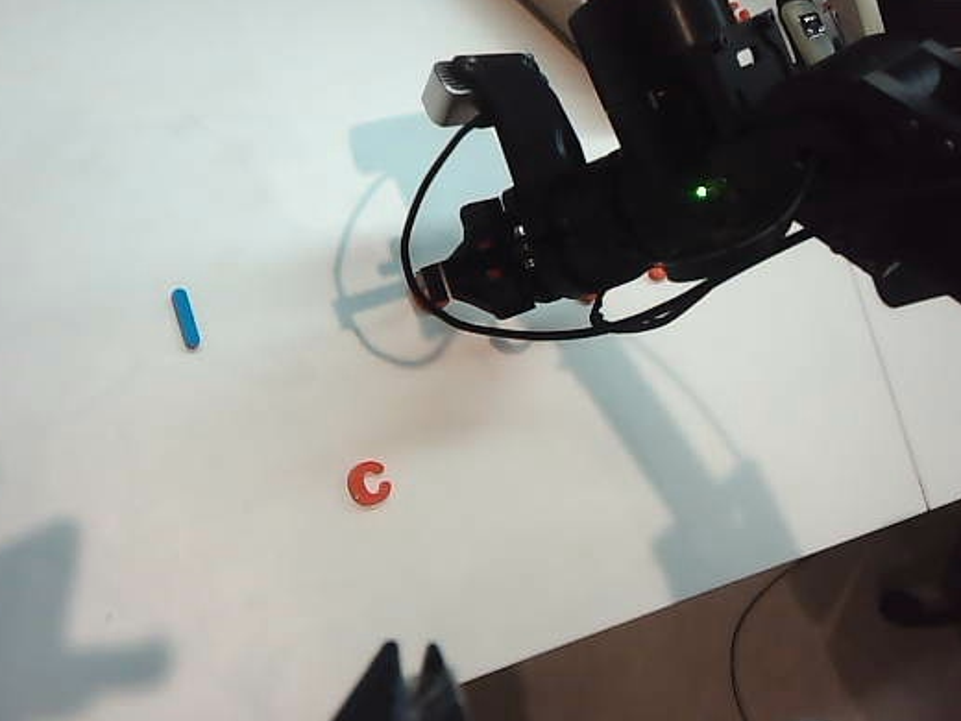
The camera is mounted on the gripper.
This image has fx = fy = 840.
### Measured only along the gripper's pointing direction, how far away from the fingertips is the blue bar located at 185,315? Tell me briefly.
Looks like 0.321 m.

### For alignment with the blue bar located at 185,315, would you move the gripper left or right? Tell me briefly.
Left, as far as I can tell.

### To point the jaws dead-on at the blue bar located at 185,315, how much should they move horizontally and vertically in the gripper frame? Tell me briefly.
You'd move 0.152 m to the left and 0.121 m down.

